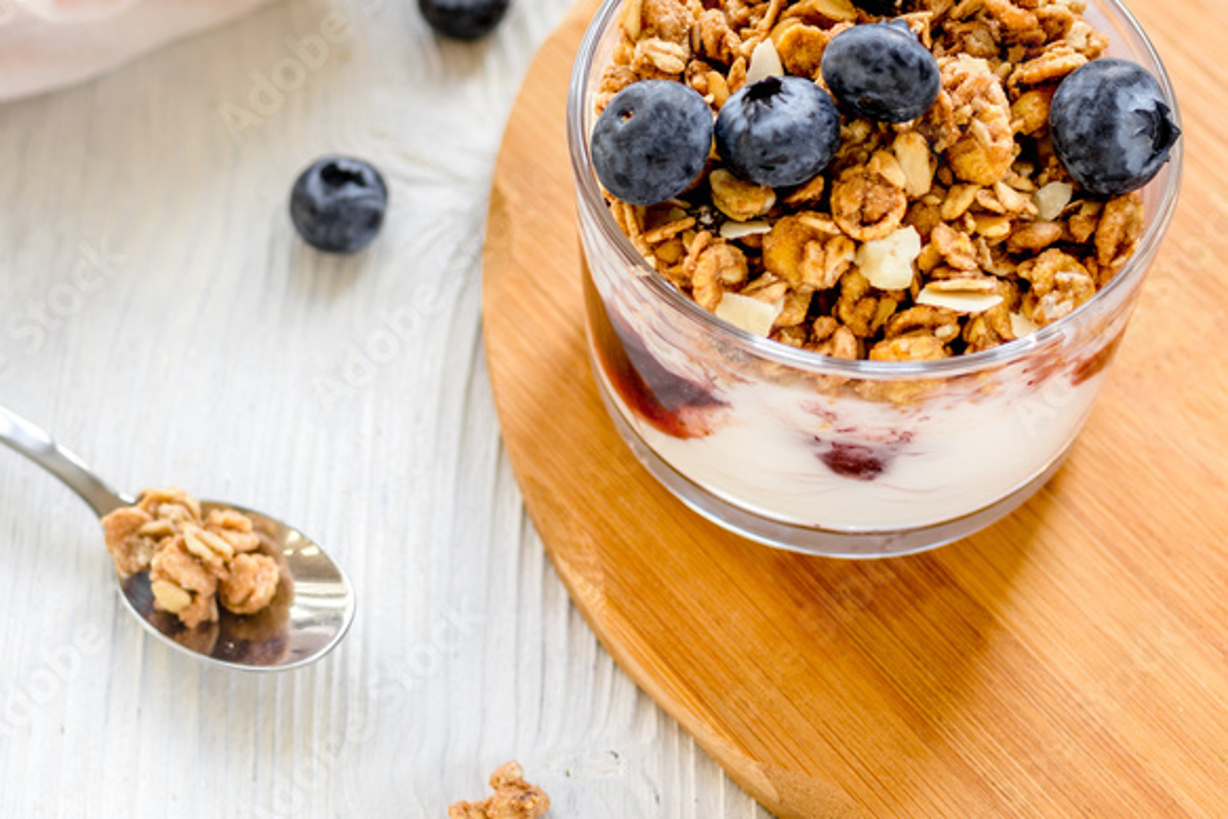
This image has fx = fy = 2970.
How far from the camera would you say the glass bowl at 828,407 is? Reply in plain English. From the lens, the glass bowl at 828,407 is about 14.5 inches away.
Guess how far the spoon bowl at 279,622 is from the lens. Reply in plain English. In camera coordinates, the spoon bowl at 279,622 has a depth of 16.1 inches.
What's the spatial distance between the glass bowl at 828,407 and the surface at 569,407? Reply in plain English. The 3D distance between the glass bowl at 828,407 and the surface at 569,407 comes to 2.5 inches.
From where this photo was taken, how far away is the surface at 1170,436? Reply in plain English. Looking through the camera, the surface at 1170,436 is about 16.2 inches away.
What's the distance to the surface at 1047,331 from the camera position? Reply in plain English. The surface at 1047,331 is at a depth of 14.3 inches.
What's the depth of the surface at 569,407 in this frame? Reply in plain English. The depth of the surface at 569,407 is 16.7 inches.
